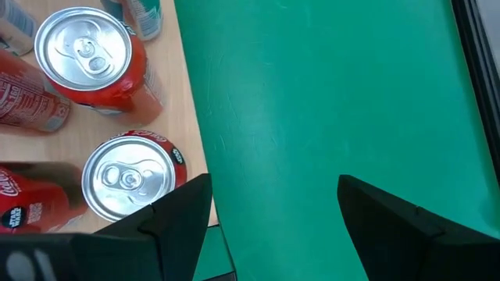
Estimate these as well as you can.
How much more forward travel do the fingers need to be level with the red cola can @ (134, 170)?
4.2 centimetres
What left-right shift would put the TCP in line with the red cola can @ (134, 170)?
left 8.1 centimetres
